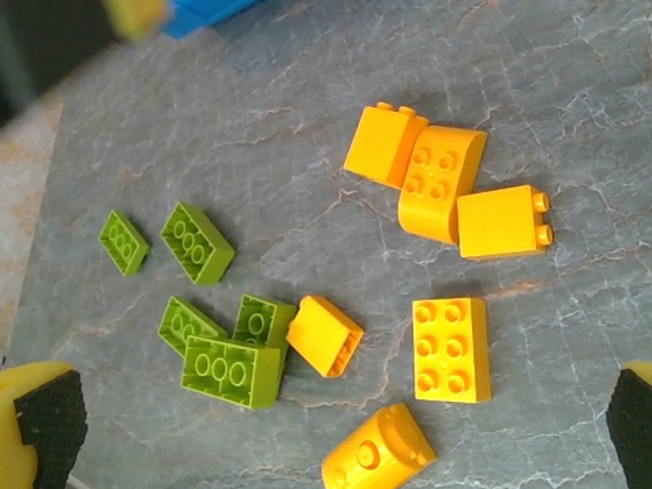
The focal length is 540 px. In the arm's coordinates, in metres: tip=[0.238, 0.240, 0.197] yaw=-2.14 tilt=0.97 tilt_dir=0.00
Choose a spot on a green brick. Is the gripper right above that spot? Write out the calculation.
Green brick: at (199, 248)
Going straight down, the gripper lands at: (609, 368)
Error right in the image ≈ -0.259 m
Error up in the image ≈ 0.081 m
Image right, in the arm's axes = (cos(yaw), sin(yaw)) = (cos(-2.14), sin(-2.14)) = (-0.539, -0.842)
Image up, in the arm's axes = (-sin(yaw), cos(yaw)) = (0.842, -0.539)
Move = error right × image right + error up × image up = -0.259 × (-0.539, -0.842) + 0.081 × (0.842, -0.539) = (0.208, 0.174) m
Target = tip + move = (0.238, 0.240) + (0.208, 0.174) = (0.446, 0.414) m
Length of the move = √(0.208² + 0.174²) = 0.271 m
Lined up (within 0.02 m)? 0.271 ≥ 0.02, so no
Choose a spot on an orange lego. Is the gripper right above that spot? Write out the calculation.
Orange lego: at (388, 450)
Going straight down, the gripper lands at: (609, 368)
Error right in the image ≈ -0.095 m
Error up in the image ≈ -0.037 m
Image right, in the arm's axes = (cos(yaw), sin(yaw)) = (cos(-2.14), sin(-2.14)) = (-0.539, -0.842)
Image up, in the arm's axes = (-sin(yaw), cos(yaw)) = (0.842, -0.539)
Move = error right × image right + error up × image up = -0.095 × (-0.539, -0.842) + (-0.037) × (0.842, -0.539) = (0.020, 0.100) m
Target = tip + move = (0.238, 0.240) + (0.020, 0.100) = (0.258, 0.340) m
Length of the move = √(0.020² + 0.100²) = 0.102 m
Lined up (within 0.02 m)? 0.102 ≥ 0.02, so no
